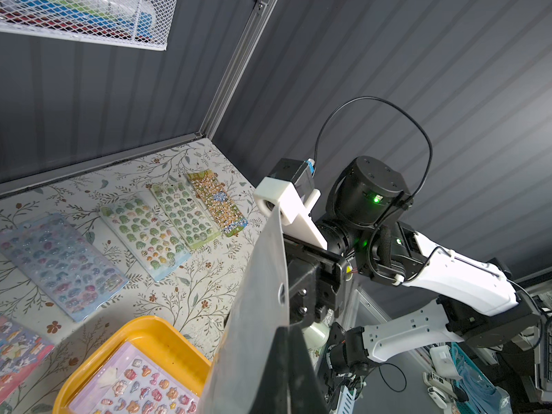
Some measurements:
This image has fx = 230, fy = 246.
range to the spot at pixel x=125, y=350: 399 mm
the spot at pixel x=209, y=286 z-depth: 558 mm
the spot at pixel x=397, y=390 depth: 695 mm
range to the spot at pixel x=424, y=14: 497 mm
